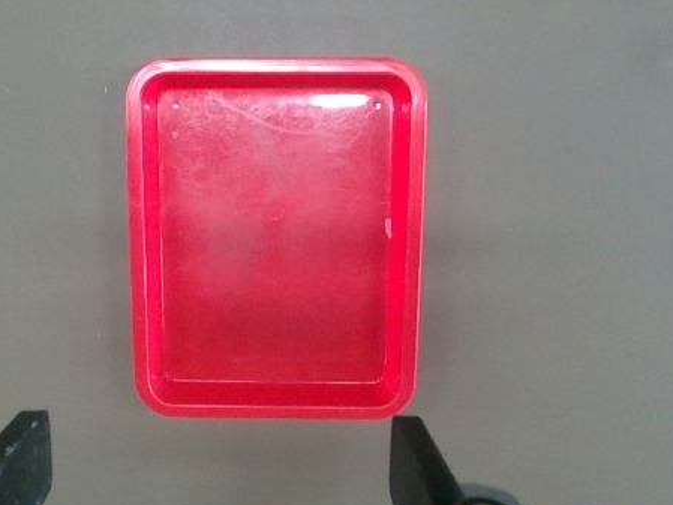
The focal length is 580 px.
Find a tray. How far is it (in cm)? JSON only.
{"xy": [276, 237], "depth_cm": 55.3}
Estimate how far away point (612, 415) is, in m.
0.570
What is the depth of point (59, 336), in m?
0.575
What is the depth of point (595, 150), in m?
0.533
